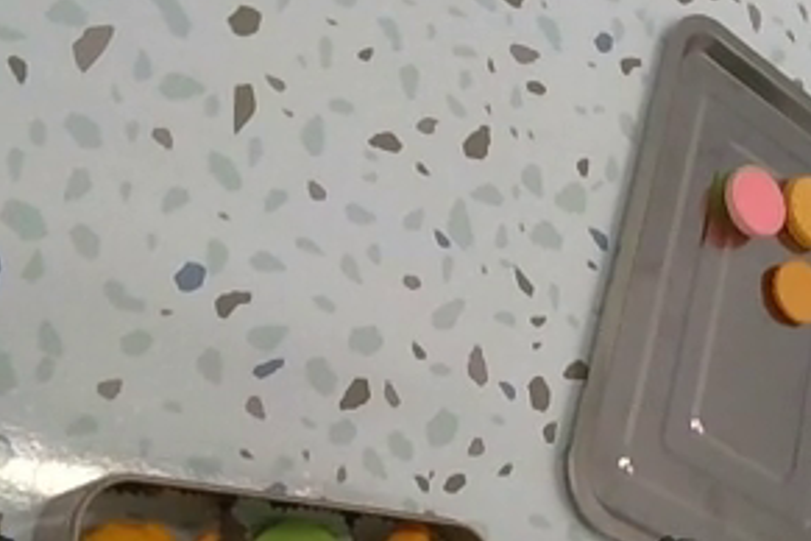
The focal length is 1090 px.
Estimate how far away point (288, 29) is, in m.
0.54
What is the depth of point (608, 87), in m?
0.65
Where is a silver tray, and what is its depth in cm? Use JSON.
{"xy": [739, 430], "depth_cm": 64.7}
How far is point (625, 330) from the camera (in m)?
0.61
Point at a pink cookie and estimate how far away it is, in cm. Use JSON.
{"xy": [751, 188], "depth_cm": 67.1}
